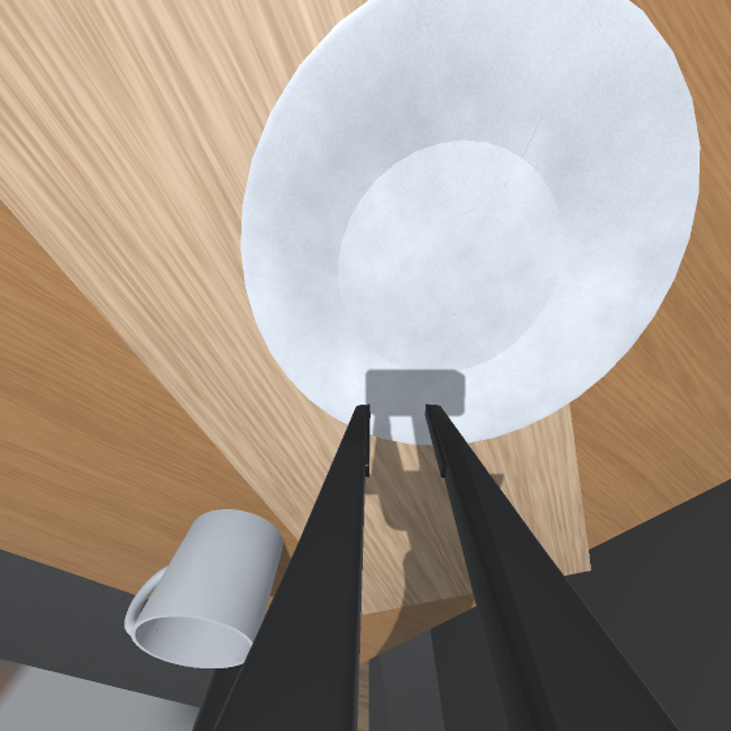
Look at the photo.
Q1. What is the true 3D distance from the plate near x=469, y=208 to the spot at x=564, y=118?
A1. 4.9 centimeters

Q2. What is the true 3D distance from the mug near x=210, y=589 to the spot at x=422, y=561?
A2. 20.1 centimeters

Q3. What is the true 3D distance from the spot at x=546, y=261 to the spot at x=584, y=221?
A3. 2.4 centimeters

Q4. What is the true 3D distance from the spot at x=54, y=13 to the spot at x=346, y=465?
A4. 22.3 centimeters

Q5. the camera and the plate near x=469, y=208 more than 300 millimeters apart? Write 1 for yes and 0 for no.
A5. 0

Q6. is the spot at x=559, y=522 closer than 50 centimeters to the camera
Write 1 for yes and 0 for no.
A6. 1

